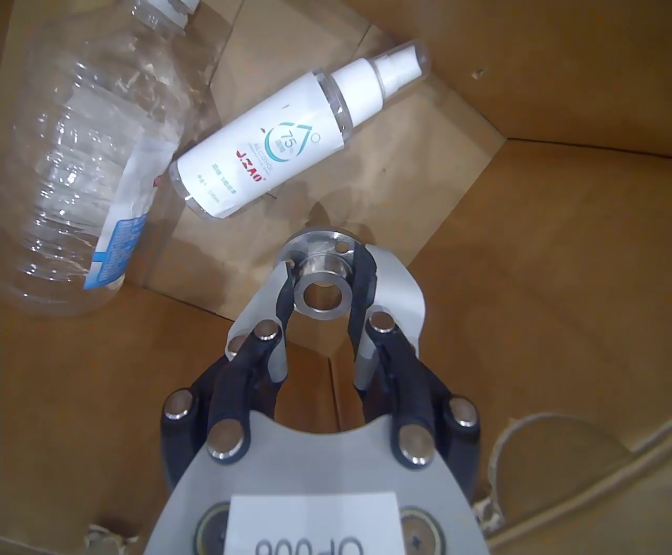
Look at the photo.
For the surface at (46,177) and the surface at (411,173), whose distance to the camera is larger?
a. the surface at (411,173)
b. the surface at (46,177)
a
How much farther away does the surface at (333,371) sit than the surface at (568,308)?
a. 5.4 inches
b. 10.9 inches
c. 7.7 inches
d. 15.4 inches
a
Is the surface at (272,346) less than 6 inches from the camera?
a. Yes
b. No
a
